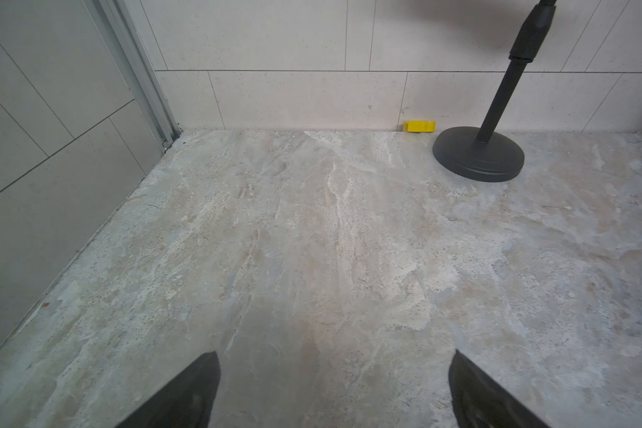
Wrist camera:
how far forward must the claw go to be level with the black round-based stand at pixel (x=473, y=151)
Use mm. A rough figure will do. Return JSON.

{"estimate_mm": 251}

How should I move — left/right, up/down — so the gripper aims at the black round-based stand at pixel (x=473, y=151) (mm)? A rough figure will do. Return JSON. Use signs: + is right and down.

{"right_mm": 177, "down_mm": -23}

